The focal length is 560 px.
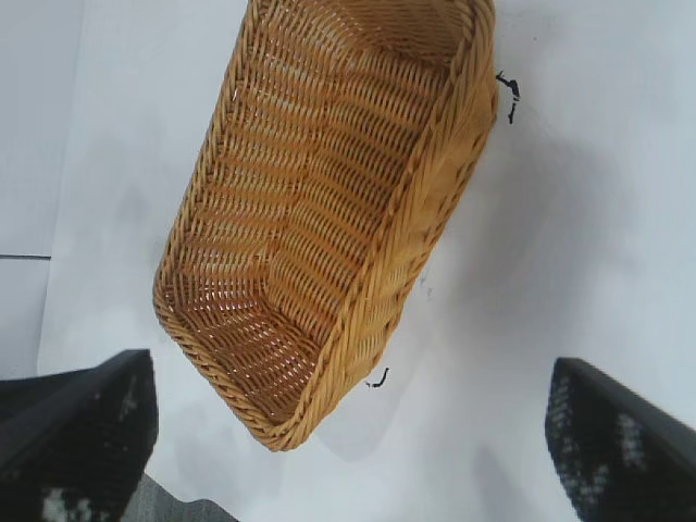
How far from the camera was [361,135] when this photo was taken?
0.40 m

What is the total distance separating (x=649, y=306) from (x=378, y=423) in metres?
0.18

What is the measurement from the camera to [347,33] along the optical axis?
39.8 centimetres

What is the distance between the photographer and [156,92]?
0.58 metres

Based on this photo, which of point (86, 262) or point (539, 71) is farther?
point (86, 262)

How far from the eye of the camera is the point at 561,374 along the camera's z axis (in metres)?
0.12

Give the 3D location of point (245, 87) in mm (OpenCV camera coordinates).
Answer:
(-71, -108, 374)

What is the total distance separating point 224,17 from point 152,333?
1.011ft

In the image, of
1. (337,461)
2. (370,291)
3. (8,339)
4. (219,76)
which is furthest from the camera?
(8,339)

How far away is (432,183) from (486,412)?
0.14 metres

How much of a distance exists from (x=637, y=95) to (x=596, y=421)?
0.813 ft

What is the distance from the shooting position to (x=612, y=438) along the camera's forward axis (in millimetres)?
96

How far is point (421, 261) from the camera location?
0.35m

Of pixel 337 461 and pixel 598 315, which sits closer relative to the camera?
pixel 598 315

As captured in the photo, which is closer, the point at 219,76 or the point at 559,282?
the point at 559,282

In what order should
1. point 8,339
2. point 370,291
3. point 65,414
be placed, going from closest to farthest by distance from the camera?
point 65,414 → point 370,291 → point 8,339

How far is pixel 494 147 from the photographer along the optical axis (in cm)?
34.3

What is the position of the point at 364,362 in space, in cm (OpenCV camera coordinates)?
(0.8, 7.1, 34.8)

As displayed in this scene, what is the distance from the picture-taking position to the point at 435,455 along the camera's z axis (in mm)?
351

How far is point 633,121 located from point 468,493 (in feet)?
0.76

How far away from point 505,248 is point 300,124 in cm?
17.6

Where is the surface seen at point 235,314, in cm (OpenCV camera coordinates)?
(-8.8, 5.0, 42.4)

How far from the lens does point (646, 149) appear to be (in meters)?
0.29
